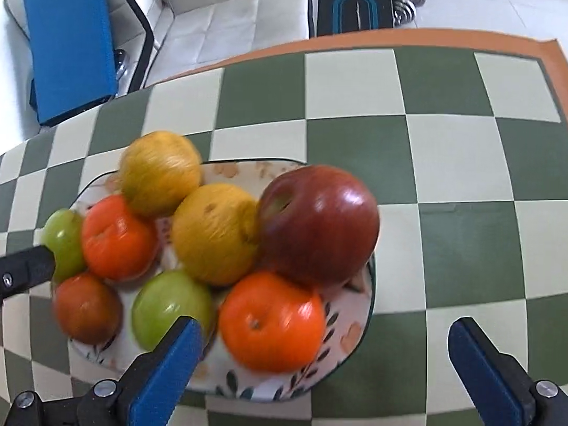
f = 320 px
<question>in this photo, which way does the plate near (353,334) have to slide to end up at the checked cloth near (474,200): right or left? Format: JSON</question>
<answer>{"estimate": "right"}</answer>
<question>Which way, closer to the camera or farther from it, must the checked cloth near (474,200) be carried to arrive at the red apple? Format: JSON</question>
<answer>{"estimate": "closer"}</answer>
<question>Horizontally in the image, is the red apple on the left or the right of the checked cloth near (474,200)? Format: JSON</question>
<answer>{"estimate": "left"}</answer>
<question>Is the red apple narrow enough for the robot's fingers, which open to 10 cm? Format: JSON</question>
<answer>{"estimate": true}</answer>
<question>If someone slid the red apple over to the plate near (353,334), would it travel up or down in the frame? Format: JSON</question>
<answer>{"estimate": "down"}</answer>
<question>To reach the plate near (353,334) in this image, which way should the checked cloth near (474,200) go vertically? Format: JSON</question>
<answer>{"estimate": "down"}</answer>
